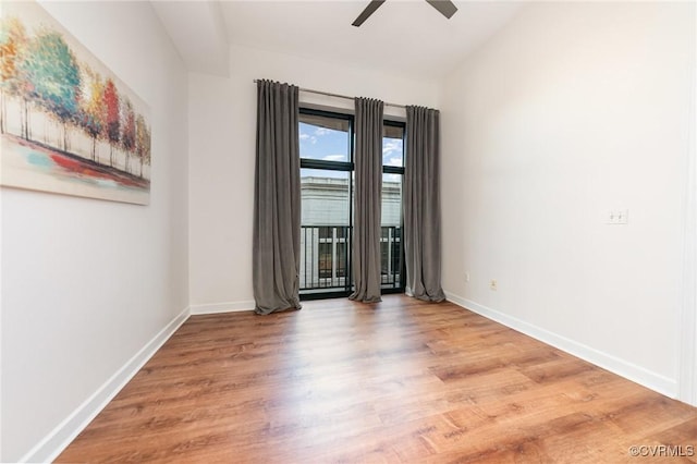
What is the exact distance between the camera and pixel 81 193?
1.36 metres

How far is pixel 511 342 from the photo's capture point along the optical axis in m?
2.44

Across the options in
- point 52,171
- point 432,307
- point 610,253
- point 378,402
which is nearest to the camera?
point 52,171

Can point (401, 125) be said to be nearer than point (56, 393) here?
No

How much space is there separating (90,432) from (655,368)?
10.9 feet

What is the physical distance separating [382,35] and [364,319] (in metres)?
3.14

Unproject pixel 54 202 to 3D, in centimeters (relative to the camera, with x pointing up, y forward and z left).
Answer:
(14, 121, 133)

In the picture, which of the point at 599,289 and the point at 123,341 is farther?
the point at 599,289

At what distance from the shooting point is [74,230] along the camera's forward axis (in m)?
1.34

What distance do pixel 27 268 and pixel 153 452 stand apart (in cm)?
95

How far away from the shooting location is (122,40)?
1750mm

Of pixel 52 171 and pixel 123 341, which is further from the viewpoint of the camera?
pixel 123 341

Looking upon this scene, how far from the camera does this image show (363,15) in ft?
7.93

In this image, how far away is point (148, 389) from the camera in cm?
169

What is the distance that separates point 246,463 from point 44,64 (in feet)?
6.32

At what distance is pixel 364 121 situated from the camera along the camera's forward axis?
138 inches

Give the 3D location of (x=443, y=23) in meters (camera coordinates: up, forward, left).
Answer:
(2.17, 2.80, -0.99)

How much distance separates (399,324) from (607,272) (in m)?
1.76

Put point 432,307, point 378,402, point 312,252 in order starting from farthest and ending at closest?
point 312,252 > point 432,307 > point 378,402

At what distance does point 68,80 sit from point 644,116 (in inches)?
133

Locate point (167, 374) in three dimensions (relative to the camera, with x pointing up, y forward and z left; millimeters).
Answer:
(-984, 1862, 1256)

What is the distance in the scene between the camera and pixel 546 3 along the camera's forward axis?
2.45 metres

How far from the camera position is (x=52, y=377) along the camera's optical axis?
120 cm
